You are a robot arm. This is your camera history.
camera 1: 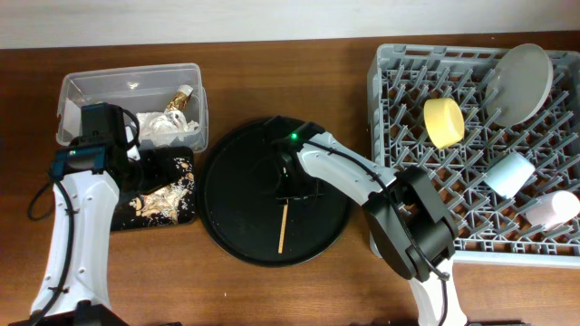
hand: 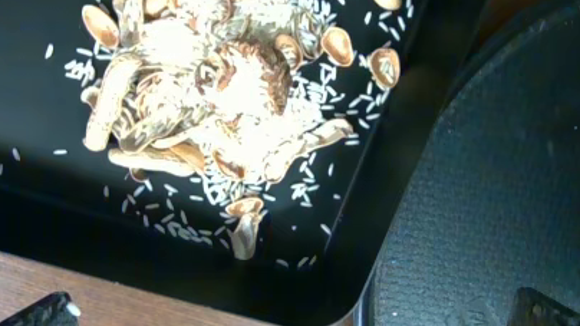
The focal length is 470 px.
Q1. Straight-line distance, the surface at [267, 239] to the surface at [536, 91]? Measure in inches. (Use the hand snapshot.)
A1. Looks like 6.2 inches.

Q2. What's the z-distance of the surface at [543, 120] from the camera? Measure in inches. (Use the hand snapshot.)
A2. It's roughly 9.5 inches from the lens.

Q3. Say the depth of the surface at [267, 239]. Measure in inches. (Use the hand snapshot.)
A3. About 9.5 inches from the camera.

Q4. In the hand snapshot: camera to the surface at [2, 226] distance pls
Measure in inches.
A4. Maybe 7.9 inches.

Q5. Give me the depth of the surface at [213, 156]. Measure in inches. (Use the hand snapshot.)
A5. Close to 8.7 inches.

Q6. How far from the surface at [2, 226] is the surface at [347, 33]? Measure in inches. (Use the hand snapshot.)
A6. Around 6.9 inches, point to point.

